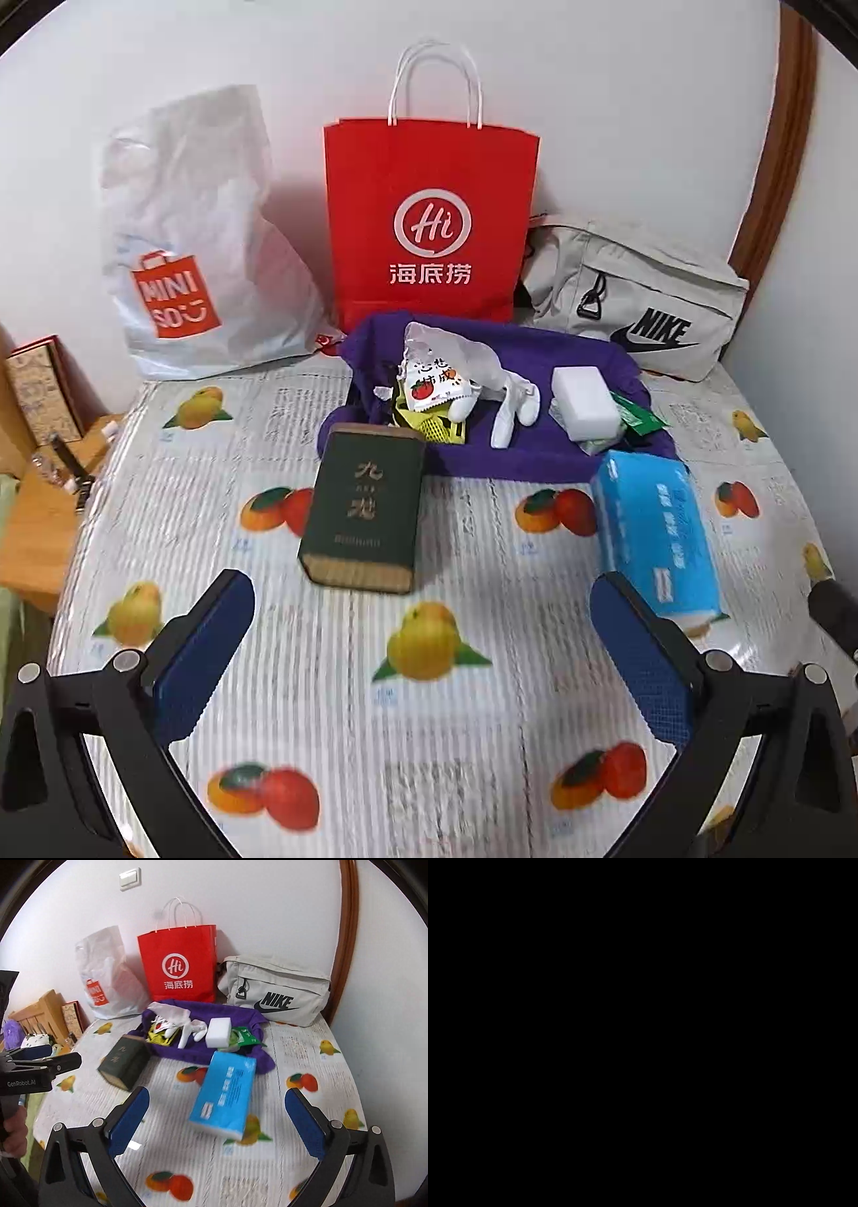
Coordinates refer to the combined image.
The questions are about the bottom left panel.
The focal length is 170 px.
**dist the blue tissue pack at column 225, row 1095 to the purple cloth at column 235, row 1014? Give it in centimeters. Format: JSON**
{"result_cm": 29.6}

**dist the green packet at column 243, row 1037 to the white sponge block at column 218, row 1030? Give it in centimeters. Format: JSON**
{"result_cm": 6.4}

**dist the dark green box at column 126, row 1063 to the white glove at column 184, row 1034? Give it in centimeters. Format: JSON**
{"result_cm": 16.0}

